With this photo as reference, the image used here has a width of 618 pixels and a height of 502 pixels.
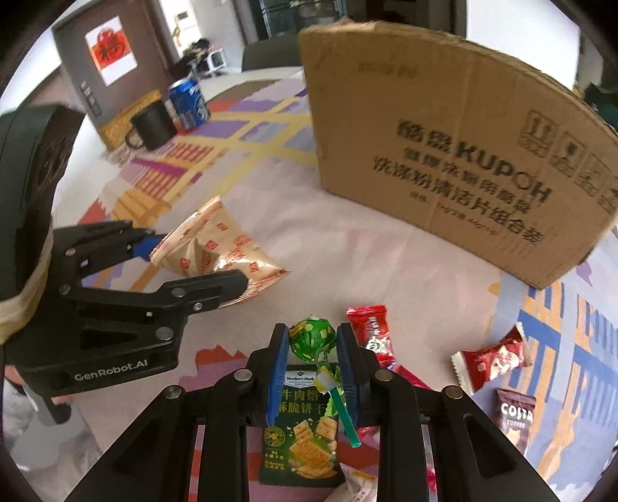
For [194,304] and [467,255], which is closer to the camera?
[194,304]

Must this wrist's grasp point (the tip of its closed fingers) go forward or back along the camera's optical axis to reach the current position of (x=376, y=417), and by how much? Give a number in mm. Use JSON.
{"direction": "back", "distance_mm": 64}

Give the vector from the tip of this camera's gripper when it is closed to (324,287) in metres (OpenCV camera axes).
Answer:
(0.007, -0.021, 0.044)

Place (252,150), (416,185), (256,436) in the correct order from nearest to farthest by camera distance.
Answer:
(256,436) → (416,185) → (252,150)

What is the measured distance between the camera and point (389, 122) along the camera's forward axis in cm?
12.0

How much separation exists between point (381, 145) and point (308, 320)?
0.119 m

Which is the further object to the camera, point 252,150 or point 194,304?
point 252,150

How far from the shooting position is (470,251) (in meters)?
0.166

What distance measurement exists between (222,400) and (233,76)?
3.252ft

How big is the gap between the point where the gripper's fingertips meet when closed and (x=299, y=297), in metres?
0.046

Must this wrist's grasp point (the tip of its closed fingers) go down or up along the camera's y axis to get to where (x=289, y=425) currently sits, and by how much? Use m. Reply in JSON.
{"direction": "down", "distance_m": 0.059}

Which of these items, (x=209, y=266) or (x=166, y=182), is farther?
(x=166, y=182)

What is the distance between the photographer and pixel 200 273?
0.132m

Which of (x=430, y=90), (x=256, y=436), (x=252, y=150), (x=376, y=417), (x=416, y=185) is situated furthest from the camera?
(x=252, y=150)

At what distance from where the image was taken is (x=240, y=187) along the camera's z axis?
0.247 metres

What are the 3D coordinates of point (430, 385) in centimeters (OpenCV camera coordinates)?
(7.6, 7.7, 12.6)

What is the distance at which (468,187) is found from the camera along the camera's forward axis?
12.1cm

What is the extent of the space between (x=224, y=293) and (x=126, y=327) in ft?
0.195

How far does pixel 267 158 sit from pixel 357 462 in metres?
0.310

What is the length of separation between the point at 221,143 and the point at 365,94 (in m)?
0.284

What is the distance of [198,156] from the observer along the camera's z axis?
0.310m

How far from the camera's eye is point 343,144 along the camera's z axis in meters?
0.156

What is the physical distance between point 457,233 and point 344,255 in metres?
0.093

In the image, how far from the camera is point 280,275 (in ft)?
0.479

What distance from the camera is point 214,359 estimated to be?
156 millimetres

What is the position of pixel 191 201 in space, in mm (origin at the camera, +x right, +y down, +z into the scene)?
(-146, -77, 252)

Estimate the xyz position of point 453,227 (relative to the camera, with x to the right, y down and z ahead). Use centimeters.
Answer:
(10.7, -2.9, 15.7)
